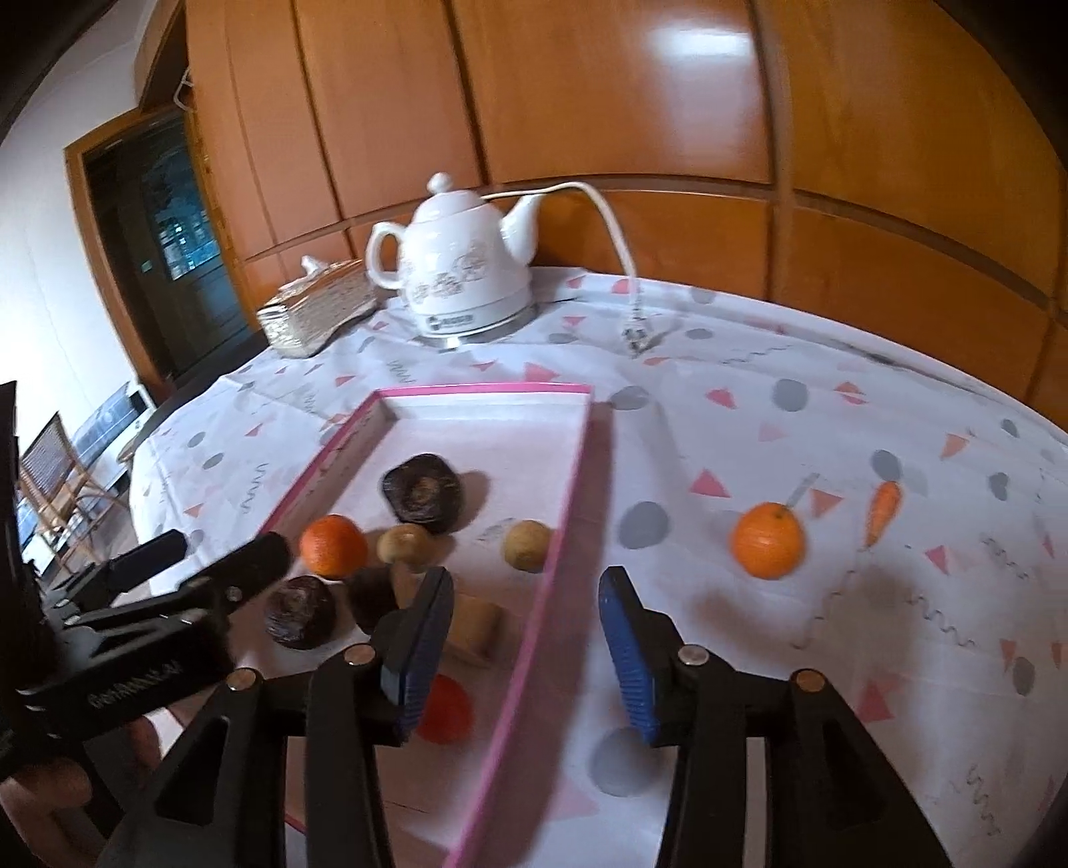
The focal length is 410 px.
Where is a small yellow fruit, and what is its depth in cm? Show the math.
Pixel: (524, 549)
Endpoints: (518, 568), (534, 521)
Size in pixels = sqrt((534 - 518)**2 + (568 - 521)**2) = 50 px
True size ~ 2.5 cm
Distance from the camera = focal length * true size / size in pixels = 410 * 2.5 / 50 = 20.5 cm
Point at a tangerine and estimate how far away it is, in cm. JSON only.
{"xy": [769, 535], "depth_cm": 17.6}
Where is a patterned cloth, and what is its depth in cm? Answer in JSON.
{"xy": [699, 456], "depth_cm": 26.2}
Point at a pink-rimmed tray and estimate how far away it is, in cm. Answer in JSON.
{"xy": [513, 441], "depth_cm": 29.5}
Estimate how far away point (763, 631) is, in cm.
16.6
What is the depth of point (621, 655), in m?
0.091
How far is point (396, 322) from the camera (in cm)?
54.9
